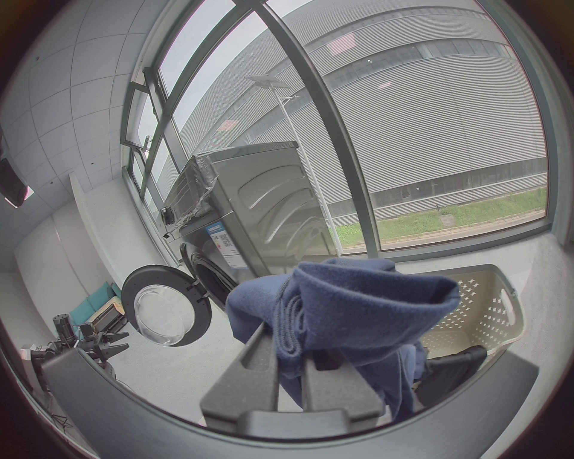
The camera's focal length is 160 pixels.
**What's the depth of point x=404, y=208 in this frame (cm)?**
Its depth is about 76.7 cm.

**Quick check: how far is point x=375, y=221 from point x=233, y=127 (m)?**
That's roughly 1.195 m.

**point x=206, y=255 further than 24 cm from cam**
yes

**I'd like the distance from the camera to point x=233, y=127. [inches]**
Estimated at 39.8 in.

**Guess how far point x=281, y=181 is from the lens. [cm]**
I'd estimate 41.1 cm.

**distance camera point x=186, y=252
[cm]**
Approximately 51.0 cm.

